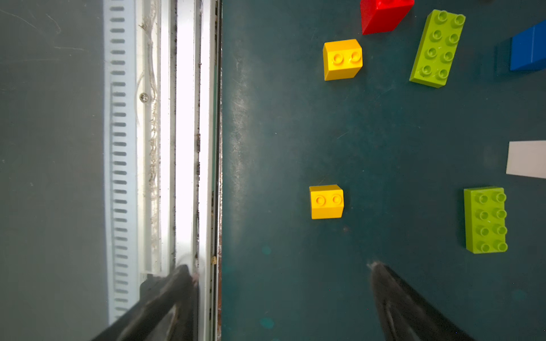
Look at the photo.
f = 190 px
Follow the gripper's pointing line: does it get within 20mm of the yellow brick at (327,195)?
Nope

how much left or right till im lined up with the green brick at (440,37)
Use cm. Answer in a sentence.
Laterally, the green brick at (440,37) lies away from the gripper tips by 16cm right.

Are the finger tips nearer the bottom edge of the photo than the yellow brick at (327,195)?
Yep.

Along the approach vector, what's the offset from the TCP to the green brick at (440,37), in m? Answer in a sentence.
Only counting the approach direction, the green brick at (440,37) is forward of the fingertip plane by 0.16m.

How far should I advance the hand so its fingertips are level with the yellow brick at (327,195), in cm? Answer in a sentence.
Looking down the gripper's axis, the fingertips are behind the yellow brick at (327,195) by 10cm.

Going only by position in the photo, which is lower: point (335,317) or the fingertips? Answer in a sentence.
Point (335,317) is lower in the photo.

